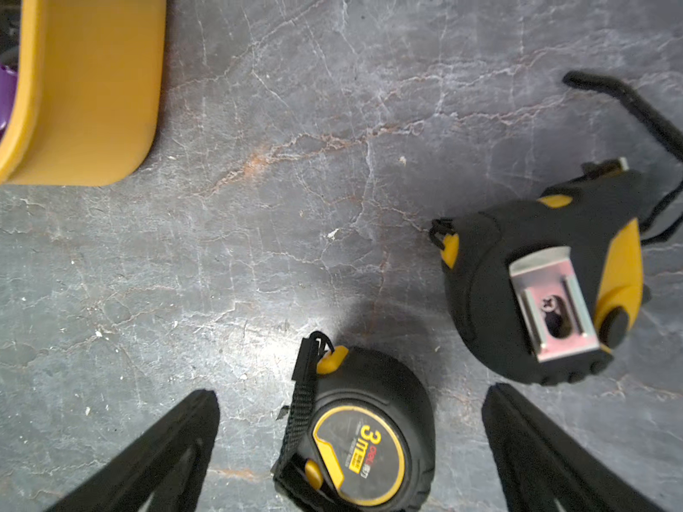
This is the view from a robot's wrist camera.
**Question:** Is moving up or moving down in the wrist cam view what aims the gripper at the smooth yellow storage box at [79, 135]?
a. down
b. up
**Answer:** b.

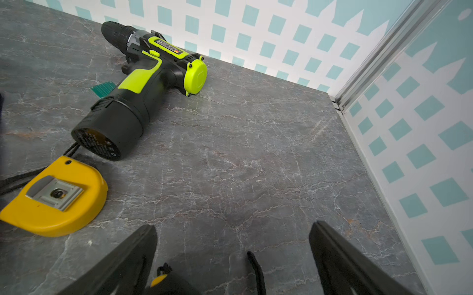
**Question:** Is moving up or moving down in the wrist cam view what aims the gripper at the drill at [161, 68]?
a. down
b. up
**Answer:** b.

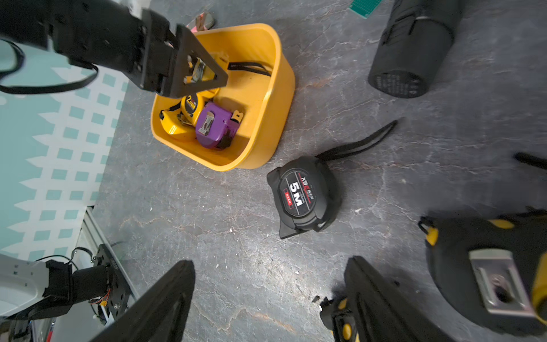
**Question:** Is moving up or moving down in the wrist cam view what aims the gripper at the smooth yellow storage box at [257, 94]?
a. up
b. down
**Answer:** a.

